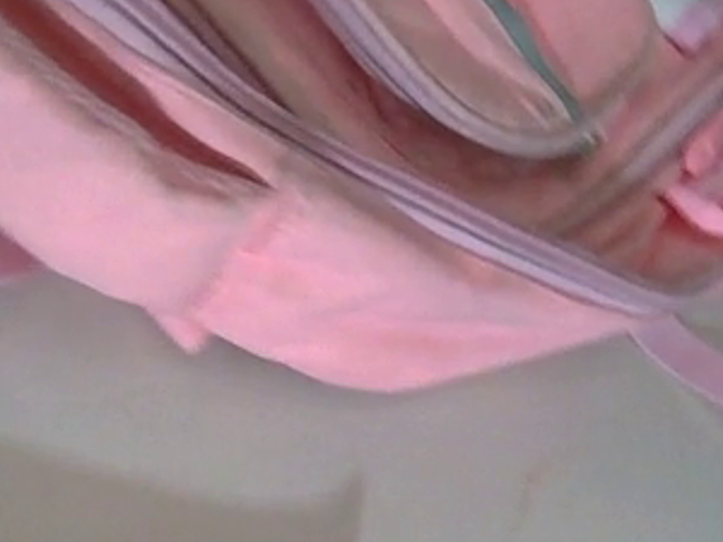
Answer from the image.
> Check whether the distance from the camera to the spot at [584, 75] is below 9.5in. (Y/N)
N
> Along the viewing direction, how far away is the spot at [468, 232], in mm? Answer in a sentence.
The camera sees the spot at [468, 232] at a depth of 244mm.
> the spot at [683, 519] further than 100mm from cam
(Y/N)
Y
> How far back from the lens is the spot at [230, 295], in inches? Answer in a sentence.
The depth of the spot at [230, 295] is 8.9in.
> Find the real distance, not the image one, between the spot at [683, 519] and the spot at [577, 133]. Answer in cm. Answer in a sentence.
distance from the spot at [683, 519] to the spot at [577, 133] is roughly 14.4cm
